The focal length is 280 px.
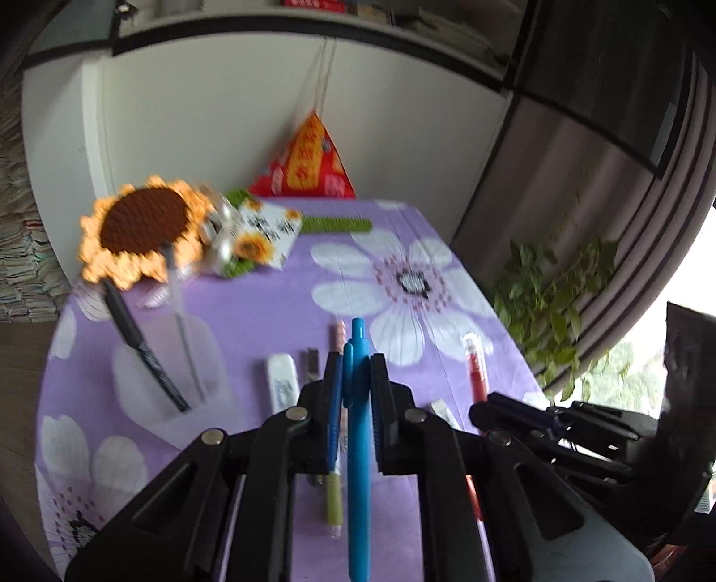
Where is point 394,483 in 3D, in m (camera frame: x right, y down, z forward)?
(0.028, 0.154, 0.182)

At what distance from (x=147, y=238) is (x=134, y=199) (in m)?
0.062

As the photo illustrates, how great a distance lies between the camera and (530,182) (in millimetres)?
653

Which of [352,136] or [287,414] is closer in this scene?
[287,414]

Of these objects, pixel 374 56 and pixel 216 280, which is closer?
pixel 216 280

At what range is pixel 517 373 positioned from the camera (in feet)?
0.942

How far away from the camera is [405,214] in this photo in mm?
486

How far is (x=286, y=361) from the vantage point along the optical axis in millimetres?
222

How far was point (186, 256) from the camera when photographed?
0.267 metres

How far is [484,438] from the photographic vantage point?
0.068 meters

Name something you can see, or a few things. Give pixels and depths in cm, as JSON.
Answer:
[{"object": "purple flowered tablecloth", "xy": [278, 309], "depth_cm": 28.0}, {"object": "frosted pen cup", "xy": [172, 376], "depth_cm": 14.7}, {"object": "black pen", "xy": [143, 349], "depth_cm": 12.4}, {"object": "blue pen", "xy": [359, 452], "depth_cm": 10.4}]

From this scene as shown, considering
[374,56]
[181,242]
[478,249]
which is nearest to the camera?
[181,242]

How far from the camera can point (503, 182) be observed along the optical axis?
749mm

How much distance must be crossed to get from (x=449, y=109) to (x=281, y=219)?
561mm

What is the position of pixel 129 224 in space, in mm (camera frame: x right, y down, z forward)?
(-259, -76, 221)

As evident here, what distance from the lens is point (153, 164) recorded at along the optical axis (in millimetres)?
442

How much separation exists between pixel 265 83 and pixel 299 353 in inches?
20.98

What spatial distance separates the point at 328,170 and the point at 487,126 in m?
0.533
